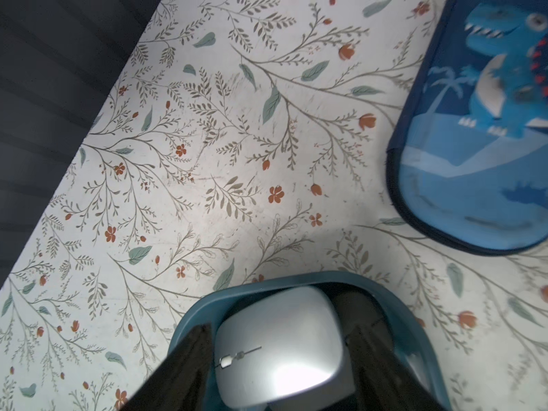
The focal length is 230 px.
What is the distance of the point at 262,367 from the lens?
15.2 centimetres

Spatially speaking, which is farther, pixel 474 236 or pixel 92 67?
pixel 92 67

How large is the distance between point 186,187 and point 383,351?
0.766 feet

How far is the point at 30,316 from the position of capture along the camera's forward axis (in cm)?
28.9

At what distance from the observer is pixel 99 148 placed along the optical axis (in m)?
0.31

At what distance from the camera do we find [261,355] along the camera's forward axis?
0.15 metres

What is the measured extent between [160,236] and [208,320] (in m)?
0.12

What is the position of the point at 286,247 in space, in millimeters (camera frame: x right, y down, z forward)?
(11, 36, 212)

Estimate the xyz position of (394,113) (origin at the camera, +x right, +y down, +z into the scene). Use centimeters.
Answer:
(10.7, -7.7, 20.4)

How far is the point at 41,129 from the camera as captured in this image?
310 mm

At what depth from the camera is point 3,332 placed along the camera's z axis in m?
0.30

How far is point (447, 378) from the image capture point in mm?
162

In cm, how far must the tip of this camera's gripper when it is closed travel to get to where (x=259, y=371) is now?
7.9

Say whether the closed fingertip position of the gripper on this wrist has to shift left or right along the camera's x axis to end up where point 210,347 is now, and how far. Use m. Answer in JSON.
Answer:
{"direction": "left", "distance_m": 0.029}

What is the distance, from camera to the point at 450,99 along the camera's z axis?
6.29 inches

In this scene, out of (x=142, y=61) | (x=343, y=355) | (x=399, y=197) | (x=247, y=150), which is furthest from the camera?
(x=142, y=61)

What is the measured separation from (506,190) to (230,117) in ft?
0.78

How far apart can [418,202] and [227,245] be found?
16.6 centimetres

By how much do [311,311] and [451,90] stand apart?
0.568 ft

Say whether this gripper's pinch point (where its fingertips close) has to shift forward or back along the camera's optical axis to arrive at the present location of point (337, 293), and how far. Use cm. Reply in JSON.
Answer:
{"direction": "forward", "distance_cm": 7.5}

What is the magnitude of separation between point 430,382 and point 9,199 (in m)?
0.49

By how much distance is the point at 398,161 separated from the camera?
17.2 cm

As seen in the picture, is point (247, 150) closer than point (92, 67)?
Yes

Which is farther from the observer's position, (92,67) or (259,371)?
(92,67)

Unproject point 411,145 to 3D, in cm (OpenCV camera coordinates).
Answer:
(10.1, -4.1, 16.7)

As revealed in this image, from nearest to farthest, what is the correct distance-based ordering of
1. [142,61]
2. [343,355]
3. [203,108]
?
[343,355], [203,108], [142,61]

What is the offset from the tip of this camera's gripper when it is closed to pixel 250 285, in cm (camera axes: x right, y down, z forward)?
(-1.6, -0.2, 5.3)
